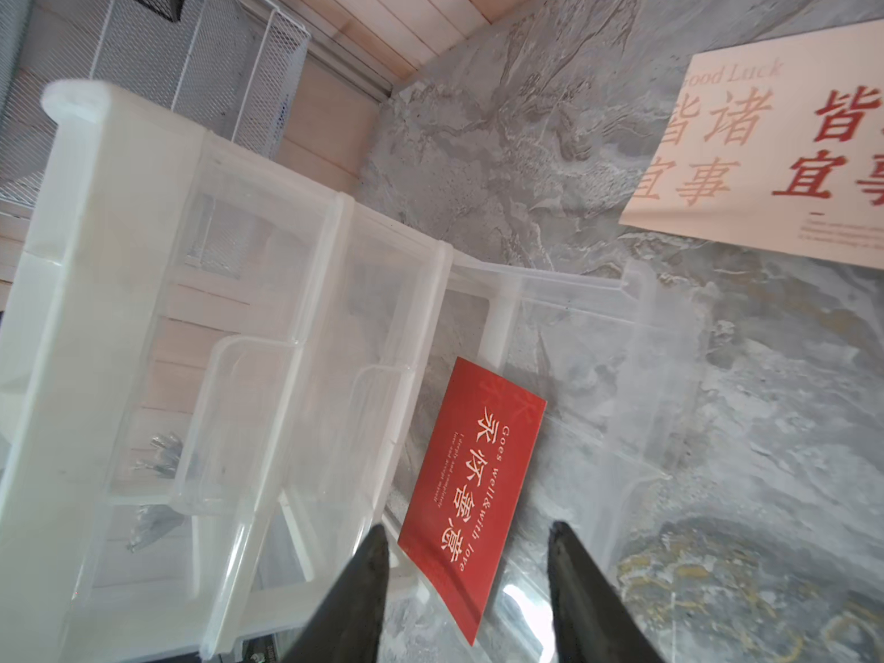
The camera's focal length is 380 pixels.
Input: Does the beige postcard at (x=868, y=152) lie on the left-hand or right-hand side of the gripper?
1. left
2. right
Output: 2
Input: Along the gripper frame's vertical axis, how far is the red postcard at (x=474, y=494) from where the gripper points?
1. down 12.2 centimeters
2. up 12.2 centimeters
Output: 1
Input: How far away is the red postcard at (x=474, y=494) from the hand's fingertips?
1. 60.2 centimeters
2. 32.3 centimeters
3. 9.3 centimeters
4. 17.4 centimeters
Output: 4
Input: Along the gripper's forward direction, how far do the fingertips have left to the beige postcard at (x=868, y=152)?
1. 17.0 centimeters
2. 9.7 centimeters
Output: 2
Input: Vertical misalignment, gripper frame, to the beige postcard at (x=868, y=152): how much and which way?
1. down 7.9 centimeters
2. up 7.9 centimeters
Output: 2
